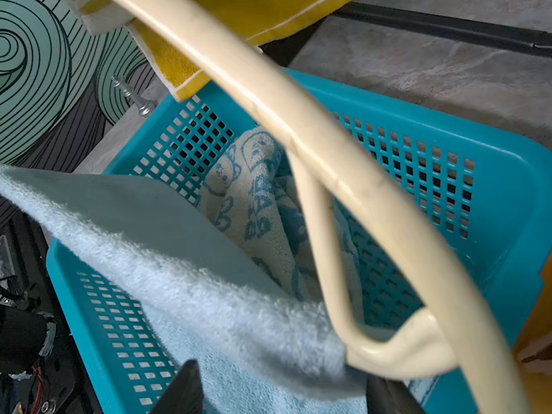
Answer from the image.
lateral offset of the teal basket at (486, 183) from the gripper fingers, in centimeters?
right: 12.4cm
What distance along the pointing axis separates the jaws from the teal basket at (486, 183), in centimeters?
12.8cm
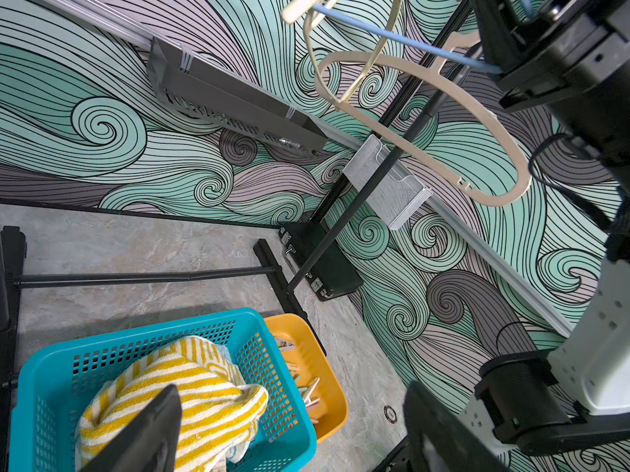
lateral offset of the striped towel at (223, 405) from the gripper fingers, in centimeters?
left: 9.1cm
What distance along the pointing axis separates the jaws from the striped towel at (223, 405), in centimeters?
15.6cm
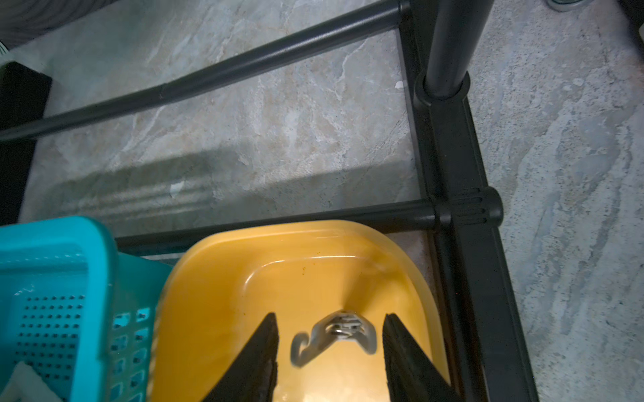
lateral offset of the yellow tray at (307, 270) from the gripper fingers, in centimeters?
left: 1.8cm
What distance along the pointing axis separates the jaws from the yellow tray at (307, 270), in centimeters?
7.7cm
